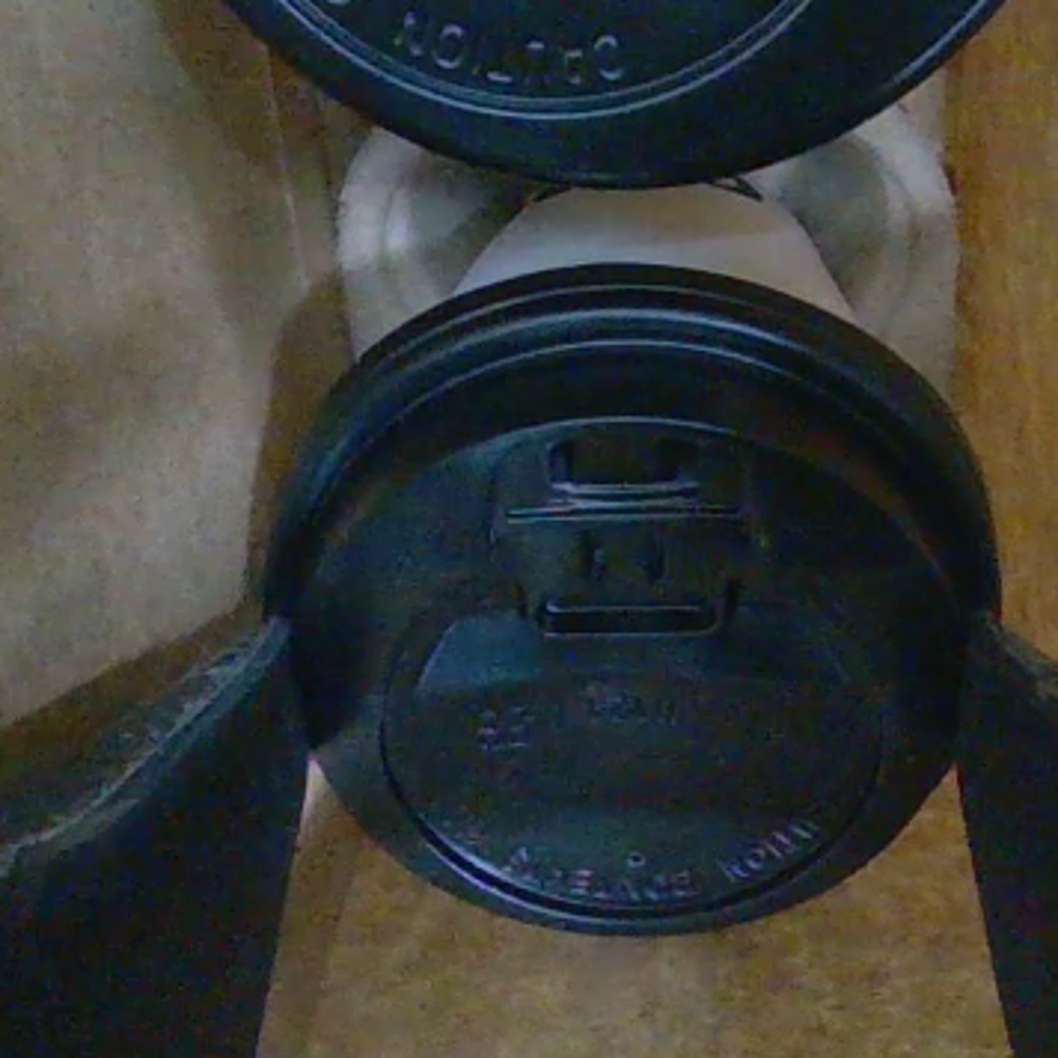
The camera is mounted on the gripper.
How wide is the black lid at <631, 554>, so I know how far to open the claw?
Roughly 7.7 cm
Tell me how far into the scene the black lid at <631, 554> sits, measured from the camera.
Roughly 13.6 cm
